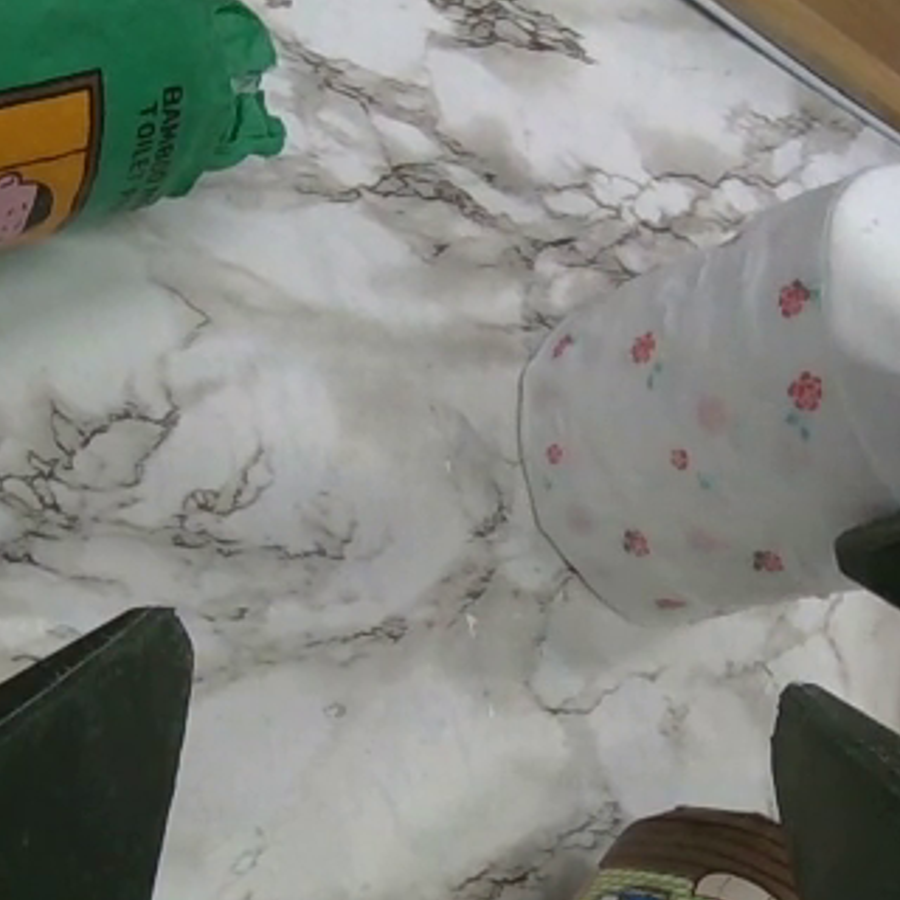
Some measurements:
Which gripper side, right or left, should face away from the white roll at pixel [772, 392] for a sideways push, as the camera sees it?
left
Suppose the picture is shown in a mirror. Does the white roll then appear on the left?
yes
